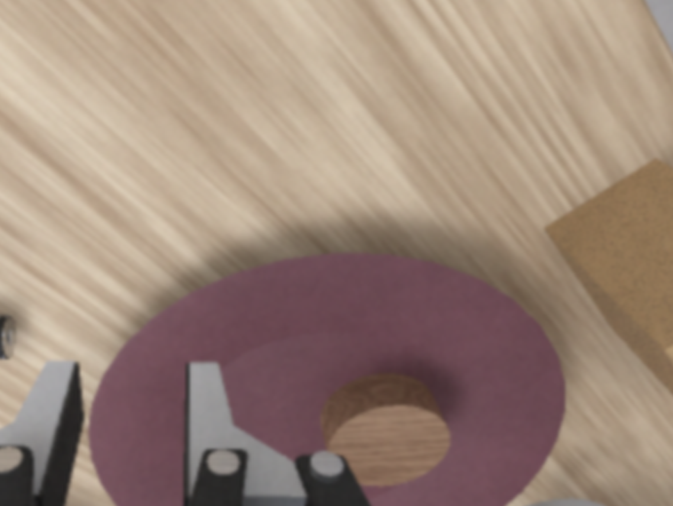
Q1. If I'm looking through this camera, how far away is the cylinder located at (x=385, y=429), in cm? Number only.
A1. 29.9

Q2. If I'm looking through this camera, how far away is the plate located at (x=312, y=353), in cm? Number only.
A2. 29.4

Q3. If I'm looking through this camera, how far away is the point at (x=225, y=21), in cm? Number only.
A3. 21.0

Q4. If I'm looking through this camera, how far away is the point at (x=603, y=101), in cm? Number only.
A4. 25.8

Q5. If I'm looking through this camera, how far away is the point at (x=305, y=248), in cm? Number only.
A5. 26.6

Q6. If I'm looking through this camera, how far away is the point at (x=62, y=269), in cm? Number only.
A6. 24.6

